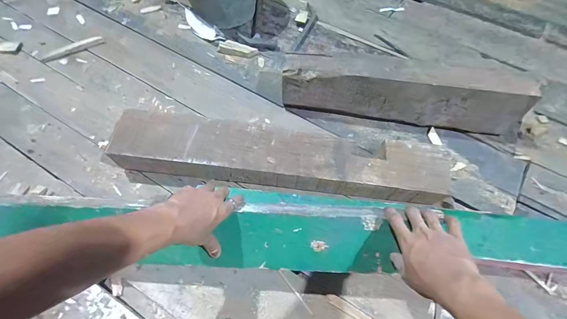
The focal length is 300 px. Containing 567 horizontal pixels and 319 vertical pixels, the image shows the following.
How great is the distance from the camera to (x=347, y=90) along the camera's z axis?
69.7cm

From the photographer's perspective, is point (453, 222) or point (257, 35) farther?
point (257, 35)

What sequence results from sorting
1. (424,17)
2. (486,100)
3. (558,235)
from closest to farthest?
(558,235) → (486,100) → (424,17)

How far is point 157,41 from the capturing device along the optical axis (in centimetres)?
89.0

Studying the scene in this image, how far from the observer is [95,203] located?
1.699 ft

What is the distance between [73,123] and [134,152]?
0.893 feet

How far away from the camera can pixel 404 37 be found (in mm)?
954

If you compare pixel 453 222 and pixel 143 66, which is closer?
pixel 453 222

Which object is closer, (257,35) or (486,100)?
(486,100)

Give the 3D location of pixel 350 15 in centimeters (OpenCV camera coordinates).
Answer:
(22.9, -49.4, 102.0)

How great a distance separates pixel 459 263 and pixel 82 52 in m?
1.040

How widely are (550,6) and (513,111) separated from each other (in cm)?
77.8

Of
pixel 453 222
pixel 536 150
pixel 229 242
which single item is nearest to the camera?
pixel 453 222

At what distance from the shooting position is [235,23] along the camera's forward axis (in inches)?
35.73

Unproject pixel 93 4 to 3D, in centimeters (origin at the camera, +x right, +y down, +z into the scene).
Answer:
(-60.7, -49.5, 95.1)

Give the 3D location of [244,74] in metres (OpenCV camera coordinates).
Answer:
(-0.113, -0.243, 0.852)

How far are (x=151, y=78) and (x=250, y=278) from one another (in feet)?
1.975

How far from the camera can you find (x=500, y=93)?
0.664 m

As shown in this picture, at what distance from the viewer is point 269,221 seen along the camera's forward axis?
498mm

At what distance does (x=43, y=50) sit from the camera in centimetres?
85.6

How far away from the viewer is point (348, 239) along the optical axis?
50.2 cm

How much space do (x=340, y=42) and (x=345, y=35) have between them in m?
0.041

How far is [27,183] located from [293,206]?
58.7 centimetres
